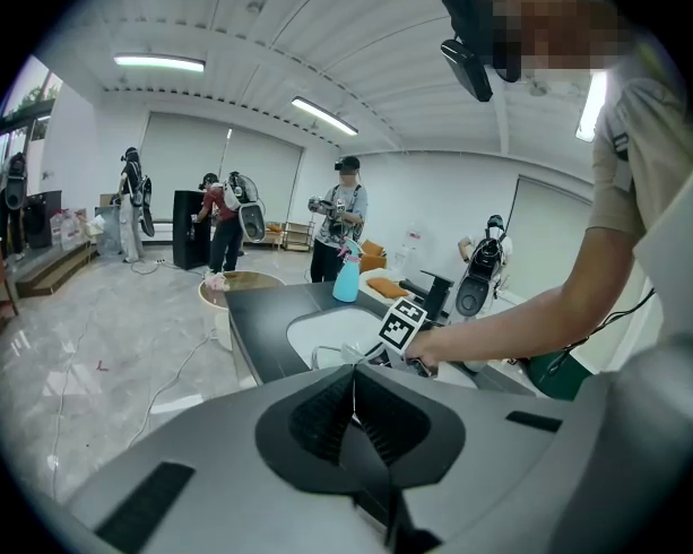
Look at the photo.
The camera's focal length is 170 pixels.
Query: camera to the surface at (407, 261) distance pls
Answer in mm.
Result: 2792 mm or so.
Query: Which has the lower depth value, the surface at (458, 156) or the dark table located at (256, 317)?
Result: Pretty sure it's the dark table located at (256, 317).
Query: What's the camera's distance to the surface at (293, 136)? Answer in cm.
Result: About 316.0 cm.
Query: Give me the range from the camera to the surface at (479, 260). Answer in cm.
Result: It's roughly 156.8 cm from the lens.
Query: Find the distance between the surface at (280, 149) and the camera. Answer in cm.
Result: That's 327.4 cm.
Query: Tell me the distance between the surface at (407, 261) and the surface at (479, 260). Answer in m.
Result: Close to 1.297 m.
